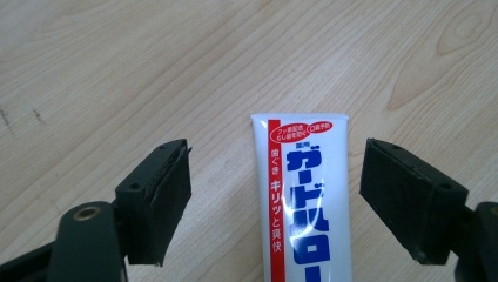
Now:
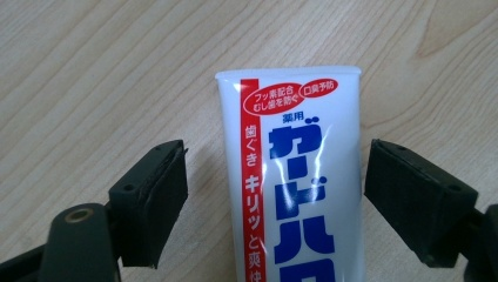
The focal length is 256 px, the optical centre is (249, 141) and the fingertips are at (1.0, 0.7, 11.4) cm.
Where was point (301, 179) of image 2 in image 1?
[307, 184]
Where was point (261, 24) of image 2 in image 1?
[281, 83]
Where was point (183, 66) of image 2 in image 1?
[227, 109]
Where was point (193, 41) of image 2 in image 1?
[235, 93]
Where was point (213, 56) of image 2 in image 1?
[248, 103]
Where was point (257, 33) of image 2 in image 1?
[279, 89]
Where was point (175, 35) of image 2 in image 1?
[223, 89]
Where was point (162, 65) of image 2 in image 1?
[213, 107]
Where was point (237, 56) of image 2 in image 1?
[265, 104]
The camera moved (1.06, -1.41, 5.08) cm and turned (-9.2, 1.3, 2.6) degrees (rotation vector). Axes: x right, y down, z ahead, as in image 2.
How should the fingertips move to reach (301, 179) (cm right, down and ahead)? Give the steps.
Same point in image 1: (307, 184)
Lens distortion: small
With the camera's turn undone = (307, 184) rotated by (9.2, -1.3, -2.6) degrees = (301, 140)
Disparity in y = 140 - 179 = -39 px
Pixels from centre = 140 - 141 = -1 px
Depth = (focal length * move down - pixels from centre * move ahead) / disparity = (256 * (-1.41) - (-1) * 5.08) / (-39) = (-360.96 - (-5.08)) / (-39) = -355.88 / (-39) = 9.1 cm
Right of the camera = (x - centre x) * depth / focal length = (301 - 249) * 9.1 / 256 = 1.8 cm
Down from the camera = (y - centre y) * depth / focal length = (179 - 141) * 9.1 / 256 = 1.4 cm
Offset = (right, down, depth) - fingertips = (1.8, 1.4, 9.1) - (1.0, 0.7, 11.4) = (0.8, 0.7, -2.3) cm
If I closed now, would that point be between the fingertips? yes
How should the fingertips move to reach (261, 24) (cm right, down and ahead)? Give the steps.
Same point in image 1: (281, 83)
Lens distortion: small
With the camera's turn undone = (281, 83) rotated by (9.2, -1.3, -2.6) degrees = (273, 37)
Disparity in y = 37 - 24 = 13 px
Pixels from centre = 37 - 141 = -104 px
Depth = (focal length * move down - pixels from centre * move ahead) / disparity = (256 * (-1.41) - (-104) * 5.08) / 13 = (-360.96 - (-528.32)) / 13 = 167.36 / 13 = 12.9 cm
Right of the camera = (x - centre x) * depth / focal length = (261 - 249) * 12.9 / 256 = 0.6 cm
Down from the camera = (y - centre y) * depth / focal length = (24 - 141) * 12.9 / 256 = -5.9 cm
Offset = (right, down, depth) - fingertips = (0.6, -5.9, 12.9) - (1.0, 0.7, 11.4) = (-0.4, -6.6, 1.5) cm
If I closed now, would that point be between the fingertips? no
